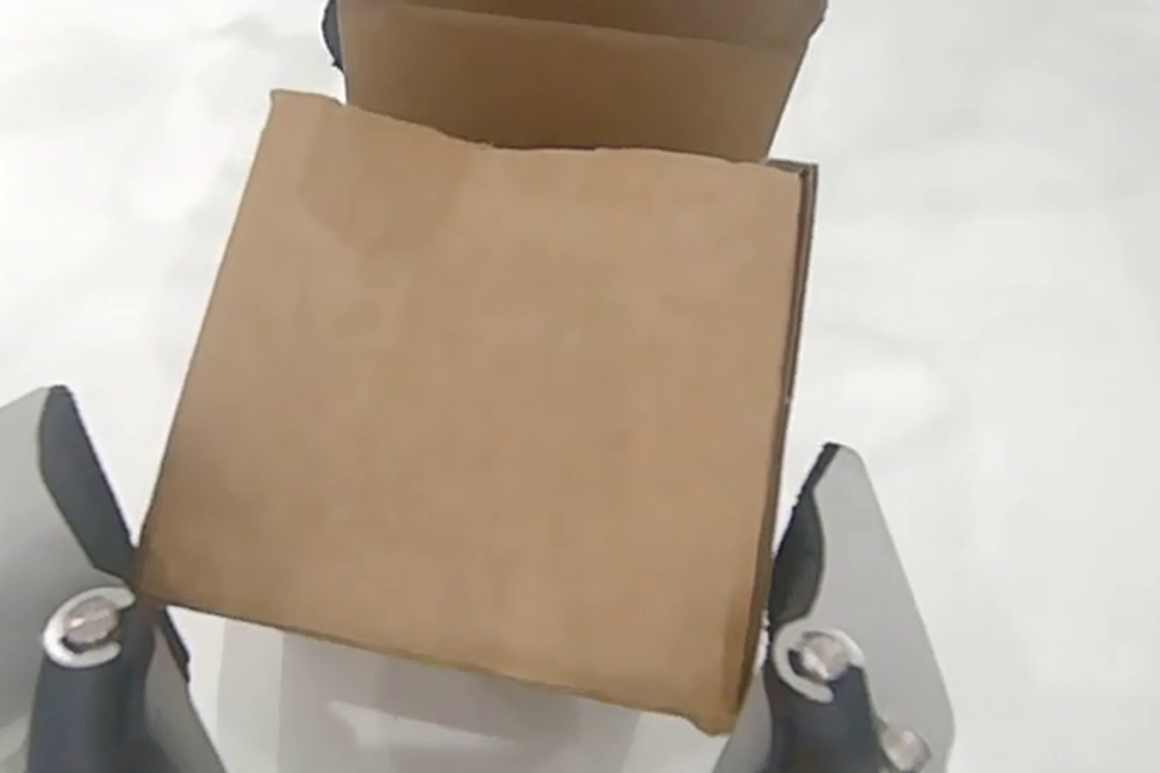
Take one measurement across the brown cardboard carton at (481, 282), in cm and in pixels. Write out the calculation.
Real span ≈ 8.4 cm
Endpoints: (235, 225), (795, 356)
Span in the image = sqrt((795 - 235)^2 + (356 - 225)^2) = 575 px
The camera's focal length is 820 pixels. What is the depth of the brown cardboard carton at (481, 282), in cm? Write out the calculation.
Distance = focal length * real span / span in the image = 820 * 8.4 / 575 = 12.0 cm
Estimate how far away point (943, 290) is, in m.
0.231
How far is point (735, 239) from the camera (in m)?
0.119
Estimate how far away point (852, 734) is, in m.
0.081
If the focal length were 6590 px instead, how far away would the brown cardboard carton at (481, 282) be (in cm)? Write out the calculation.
Distance = focal length * real span / span in the image = 6590 * 8.4 / 575 = 96.3 cm
